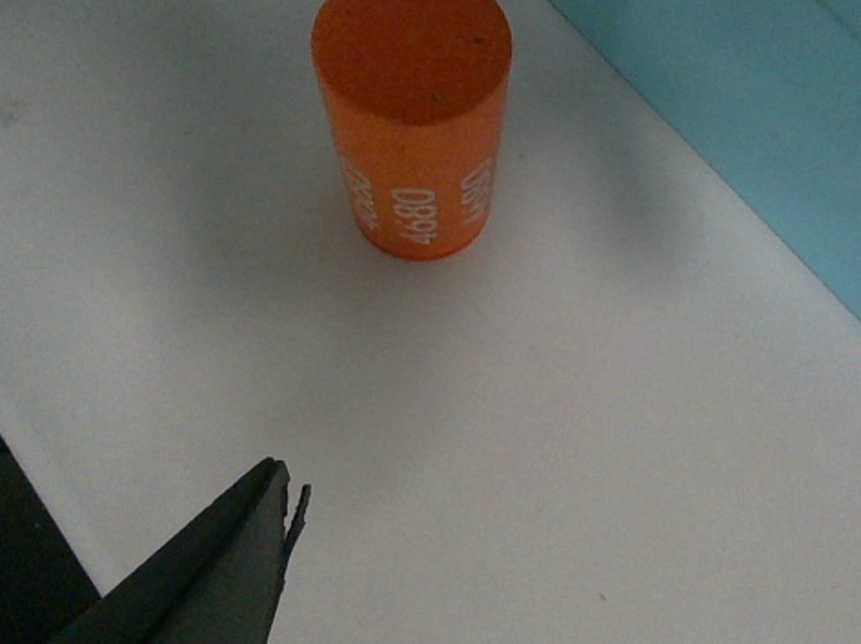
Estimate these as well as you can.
**Question:** How big is the gap between the gripper tips and the cylinder near x=412, y=104? A rough figure will do.
**Answer:** 4 in

